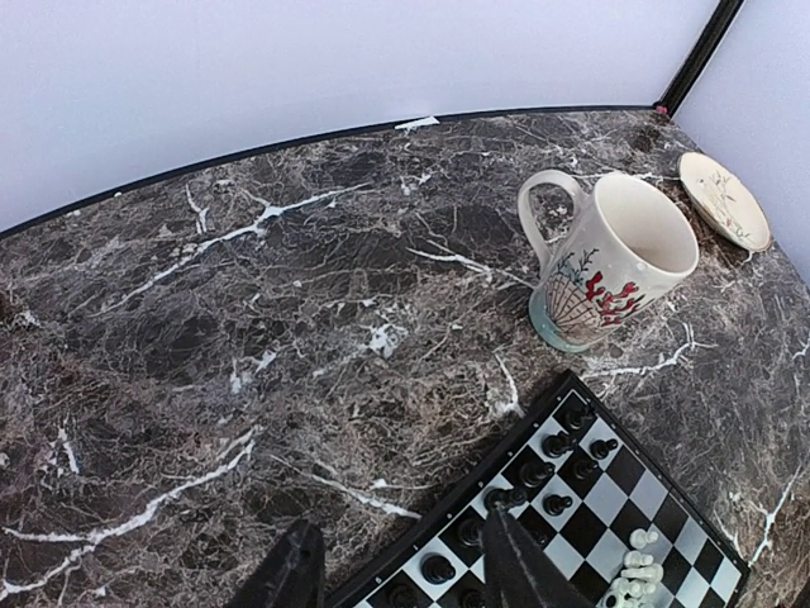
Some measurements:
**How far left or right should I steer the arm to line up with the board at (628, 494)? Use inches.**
7.1 inches to the right

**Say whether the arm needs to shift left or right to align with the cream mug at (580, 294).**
right

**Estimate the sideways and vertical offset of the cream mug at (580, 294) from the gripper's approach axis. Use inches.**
5.2 inches to the right / 1.0 inches down

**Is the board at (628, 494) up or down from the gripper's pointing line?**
down

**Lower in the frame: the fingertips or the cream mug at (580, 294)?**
the fingertips

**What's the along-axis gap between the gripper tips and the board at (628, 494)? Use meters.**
around 0.140 meters

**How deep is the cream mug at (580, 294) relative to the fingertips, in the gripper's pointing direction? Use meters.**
around 0.214 meters

